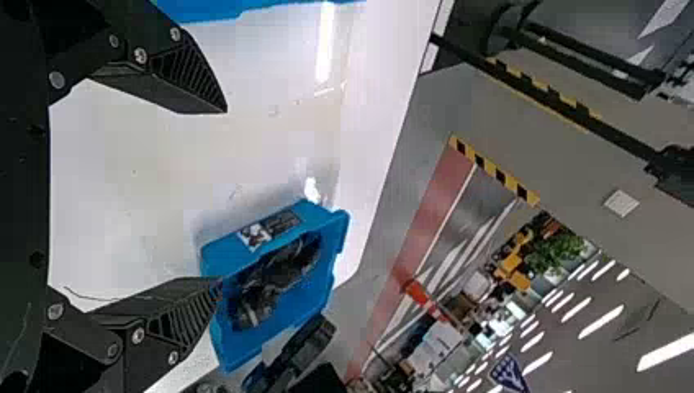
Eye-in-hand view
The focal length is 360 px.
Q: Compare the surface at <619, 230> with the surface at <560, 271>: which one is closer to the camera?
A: The surface at <619, 230>
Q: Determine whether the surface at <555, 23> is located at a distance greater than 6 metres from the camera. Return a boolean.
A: False
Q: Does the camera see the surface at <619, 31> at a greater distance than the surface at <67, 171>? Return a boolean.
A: True
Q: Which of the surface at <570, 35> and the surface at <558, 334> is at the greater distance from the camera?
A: The surface at <558, 334>
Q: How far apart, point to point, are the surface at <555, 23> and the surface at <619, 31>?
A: 2.17 metres
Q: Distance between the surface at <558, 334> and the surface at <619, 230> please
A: 5.30 metres
